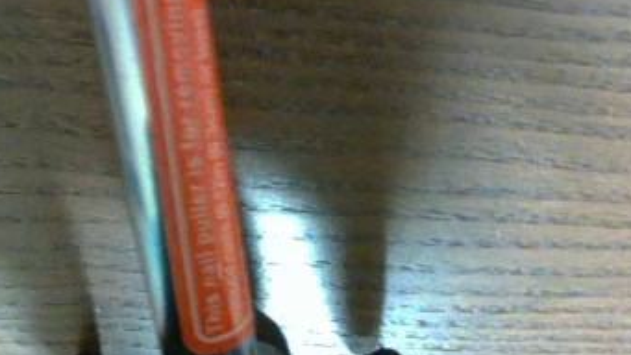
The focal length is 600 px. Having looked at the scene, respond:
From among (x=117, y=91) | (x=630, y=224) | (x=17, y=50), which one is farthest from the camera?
(x=630, y=224)

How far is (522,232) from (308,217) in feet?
0.111

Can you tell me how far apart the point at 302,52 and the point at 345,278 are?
1.46 inches

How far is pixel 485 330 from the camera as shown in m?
0.105

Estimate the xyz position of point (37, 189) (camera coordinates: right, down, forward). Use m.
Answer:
(-0.038, 0.002, 0.080)

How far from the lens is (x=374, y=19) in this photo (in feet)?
0.247

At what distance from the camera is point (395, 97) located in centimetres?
8.1

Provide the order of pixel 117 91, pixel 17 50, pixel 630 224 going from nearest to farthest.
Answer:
1. pixel 117 91
2. pixel 17 50
3. pixel 630 224

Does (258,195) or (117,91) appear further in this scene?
(258,195)

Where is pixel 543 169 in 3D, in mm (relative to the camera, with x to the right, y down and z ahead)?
(33, -1, 90)

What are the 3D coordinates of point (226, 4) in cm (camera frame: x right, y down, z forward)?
(-1.1, -2.1, 7.1)

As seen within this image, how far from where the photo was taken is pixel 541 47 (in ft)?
0.265

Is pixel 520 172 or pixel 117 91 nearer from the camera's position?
pixel 117 91

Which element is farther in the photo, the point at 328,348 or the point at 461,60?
the point at 328,348

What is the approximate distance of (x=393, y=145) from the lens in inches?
3.33

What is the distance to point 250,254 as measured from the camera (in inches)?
3.54

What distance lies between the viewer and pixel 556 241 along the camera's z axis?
0.097m

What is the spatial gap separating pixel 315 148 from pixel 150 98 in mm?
41

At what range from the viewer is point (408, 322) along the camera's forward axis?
101 millimetres

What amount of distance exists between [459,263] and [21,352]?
2.81 inches

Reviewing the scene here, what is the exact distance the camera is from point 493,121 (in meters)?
0.085

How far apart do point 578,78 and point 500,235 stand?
26mm
